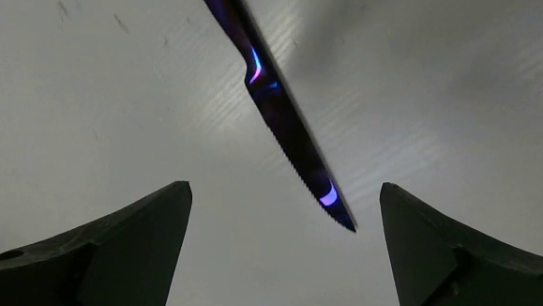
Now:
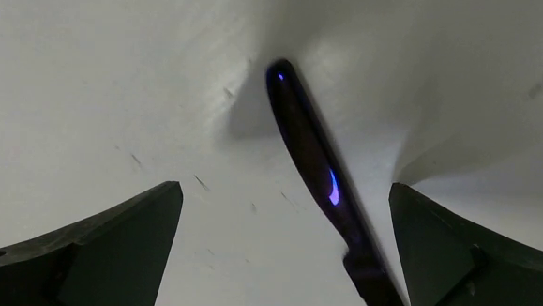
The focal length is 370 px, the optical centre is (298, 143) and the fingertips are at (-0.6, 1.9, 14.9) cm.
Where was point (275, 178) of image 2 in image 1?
[179, 3]
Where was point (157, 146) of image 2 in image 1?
out of view
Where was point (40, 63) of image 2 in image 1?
out of view
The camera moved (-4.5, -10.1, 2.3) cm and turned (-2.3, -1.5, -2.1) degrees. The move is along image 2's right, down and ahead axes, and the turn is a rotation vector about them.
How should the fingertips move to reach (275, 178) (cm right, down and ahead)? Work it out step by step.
Same point in image 1: (179, 3)
Lens distortion: small
Corrected for the turn = (179, 3) rotated by (2.3, 1.5, 2.1) degrees = (193, -17)
Disparity in y = -17 - 178 = -195 px
Pixels from centre = -17 - 143 = -160 px
Depth = (focal length * move down - pixels from centre * move ahead) / disparity = (370 * (-10.1) - (-160) * 2.3) / (-195) = (-3737 - (-368)) / (-195) = -3369 / (-195) = 17.3 cm
Right of the camera = (x - centre x) * depth / focal length = (275 - 298) * 17.3 / 370 = -1.1 cm
Down from the camera = (y - centre y) * depth / focal length = (178 - 143) * 17.3 / 370 = 1.6 cm
Offset = (right, down, depth) - fingertips = (-1.1, 1.6, 17.3) - (-0.6, 1.9, 14.9) = (-0.5, -0.3, 2.4) cm
Between the fingers? no
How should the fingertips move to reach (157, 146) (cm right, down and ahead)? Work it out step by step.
Same point in image 1: out of view, so can't triangulate
Estimated depth ~ 17.9 cm
Right of the camera = (x - centre x) * depth / focal length = (157 - 298) * 17.9 / 370 = -6.8 cm
Down from the camera = (y - centre y) * depth / focal length = (146 - 143) * 17.9 / 370 = 0.1 cm
Offset = (right, down, depth) - fingertips = (-6.8, 0.1, 17.9) - (-0.6, 1.9, 14.9) = (-6.2, -1.8, 3.0) cm
Between the fingers? no
